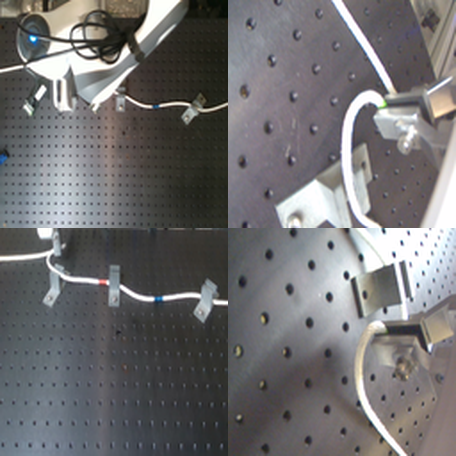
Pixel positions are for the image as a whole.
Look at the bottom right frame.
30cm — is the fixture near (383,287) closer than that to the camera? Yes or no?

yes

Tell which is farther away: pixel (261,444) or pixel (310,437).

pixel (310,437)

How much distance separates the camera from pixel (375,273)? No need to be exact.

~18cm

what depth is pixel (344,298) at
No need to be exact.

~16cm

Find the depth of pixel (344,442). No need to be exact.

~16cm

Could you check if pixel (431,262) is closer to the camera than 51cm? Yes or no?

yes

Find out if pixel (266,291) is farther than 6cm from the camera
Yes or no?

yes

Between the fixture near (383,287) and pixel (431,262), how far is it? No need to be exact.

~15cm

